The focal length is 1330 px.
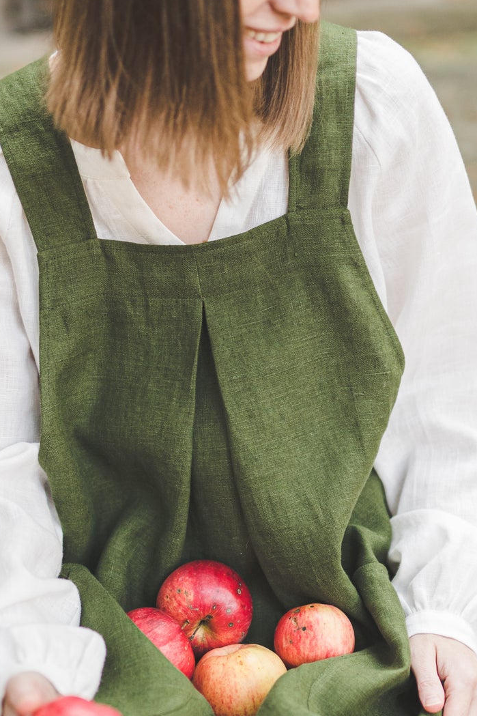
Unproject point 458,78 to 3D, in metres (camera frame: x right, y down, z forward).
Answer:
(0.75, -0.96, 4.62)

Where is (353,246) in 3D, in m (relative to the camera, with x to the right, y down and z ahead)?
(0.15, -0.14, 1.72)

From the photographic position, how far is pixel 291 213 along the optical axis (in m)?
1.70

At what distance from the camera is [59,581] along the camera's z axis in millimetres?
1624

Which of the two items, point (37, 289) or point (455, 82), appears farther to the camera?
point (455, 82)

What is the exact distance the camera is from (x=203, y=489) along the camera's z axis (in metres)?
1.74

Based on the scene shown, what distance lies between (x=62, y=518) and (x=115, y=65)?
0.59 meters

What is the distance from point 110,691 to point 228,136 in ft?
2.20

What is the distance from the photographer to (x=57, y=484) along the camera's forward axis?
67.0 inches

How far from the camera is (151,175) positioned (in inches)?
66.1

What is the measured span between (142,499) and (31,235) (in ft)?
1.27

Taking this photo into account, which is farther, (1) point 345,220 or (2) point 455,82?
(2) point 455,82

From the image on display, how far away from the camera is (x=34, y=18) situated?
16.5ft

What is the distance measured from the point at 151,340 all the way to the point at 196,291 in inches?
3.4

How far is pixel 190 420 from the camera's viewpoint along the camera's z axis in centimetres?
169

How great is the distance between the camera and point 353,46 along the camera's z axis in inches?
68.5

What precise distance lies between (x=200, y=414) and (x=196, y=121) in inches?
15.1

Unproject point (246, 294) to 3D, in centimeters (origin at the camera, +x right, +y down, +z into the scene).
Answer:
(1, -8, 170)

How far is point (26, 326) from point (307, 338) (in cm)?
36

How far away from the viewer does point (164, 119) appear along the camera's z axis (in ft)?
5.11

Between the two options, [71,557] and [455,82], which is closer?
[71,557]
